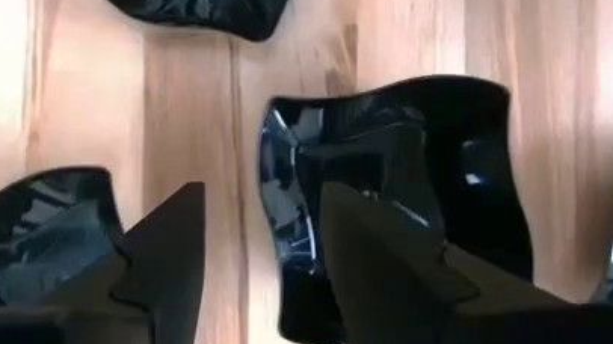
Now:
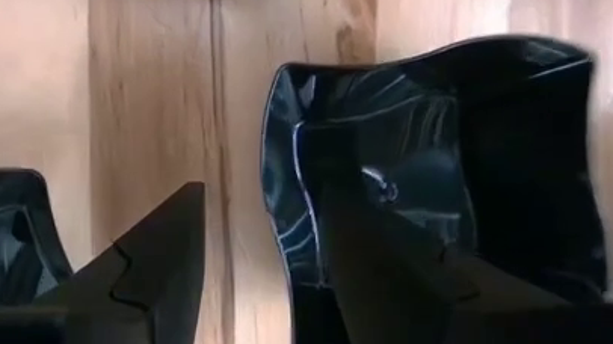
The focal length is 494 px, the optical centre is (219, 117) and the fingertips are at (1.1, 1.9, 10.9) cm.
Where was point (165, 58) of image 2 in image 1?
[198, 95]
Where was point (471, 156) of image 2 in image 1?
[434, 170]
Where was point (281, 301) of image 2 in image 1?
[275, 283]
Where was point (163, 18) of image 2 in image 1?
[197, 69]
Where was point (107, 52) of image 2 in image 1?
[157, 92]
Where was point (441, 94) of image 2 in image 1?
[400, 120]
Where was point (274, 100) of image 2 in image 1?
[268, 124]
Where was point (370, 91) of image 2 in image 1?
[343, 118]
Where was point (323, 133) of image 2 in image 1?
[313, 150]
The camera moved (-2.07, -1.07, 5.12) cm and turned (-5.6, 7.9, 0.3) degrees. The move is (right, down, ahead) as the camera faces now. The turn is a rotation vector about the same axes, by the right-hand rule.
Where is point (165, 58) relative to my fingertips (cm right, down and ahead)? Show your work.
Same point in image 1: (198, 95)
Lens distortion: small
Corrected for the turn = (198, 95) rotated by (5.6, -7.9, -0.3) degrees = (128, 46)
Disparity in x = 128 - 165 = -37 px
Pixels from centre = 128 - 219 = -91 px
Depth = (focal length × move right - pixels from centre × move ahead) / disparity = (494 × (-2.07) - (-91) × 5.12) / (-37) = (-1022.58 - (-465.92)) / (-37) = -556.66 / (-37) = 15.0 cm
Right of the camera = (x - centre x) × depth / focal length = (165 - 219) × 15.0 / 494 = -1.6 cm
Down from the camera = (y - centre y) × depth / focal length = (58 - 117) × 15.0 / 494 = -1.8 cm
From the fingertips = (right, down, depth) - fingertips = (-1.6, -1.8, 15.0) - (1.1, 1.9, 10.9) = (-2.7, -3.7, 4.1) cm
If I closed now, would that point be between the fingertips? no
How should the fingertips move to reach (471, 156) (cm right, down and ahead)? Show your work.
Same point in image 1: (434, 170)
Lens distortion: small
Corrected for the turn = (434, 170) rotated by (5.6, -7.9, -0.3) degrees = (356, 119)
Disparity in x = 356 - 471 = -115 px
Pixels from centre = 356 - 219 = 137 px
Depth = (focal length × move right - pixels from centre × move ahead) / disparity = (494 × (-2.07) - 137 × 5.12) / (-115) = (-1022.58 - 701.44) / (-115) = -1724.02 / (-115) = 15.0 cm
Right of the camera = (x - centre x) × depth / focal length = (471 - 219) × 15.0 / 494 = 7.7 cm
Down from the camera = (y - centre y) × depth / focal length = (156 - 117) × 15.0 / 494 = 1.2 cm
From the fingertips = (right, down, depth) - fingertips = (7.7, 1.2, 15.0) - (1.1, 1.9, 10.9) = (6.6, -0.7, 4.1) cm
If I closed now, would that point be between the fingertips? no
